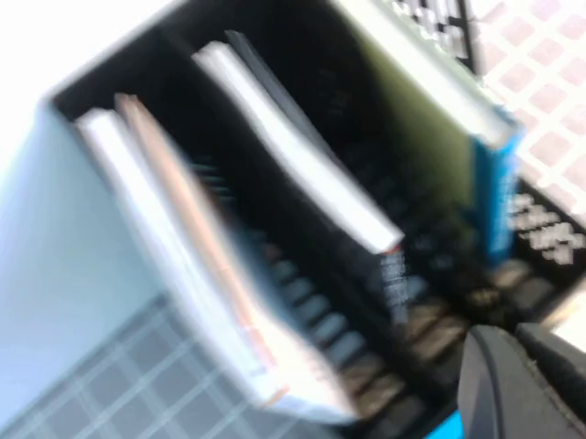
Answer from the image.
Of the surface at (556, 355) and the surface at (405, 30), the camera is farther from the surface at (405, 30).
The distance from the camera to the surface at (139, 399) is 22.1 inches.
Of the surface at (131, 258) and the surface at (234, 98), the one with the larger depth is the surface at (131, 258).
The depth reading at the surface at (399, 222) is 21.6 inches.
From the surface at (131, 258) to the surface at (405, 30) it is 12.5 inches.
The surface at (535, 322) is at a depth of 18.0 inches.
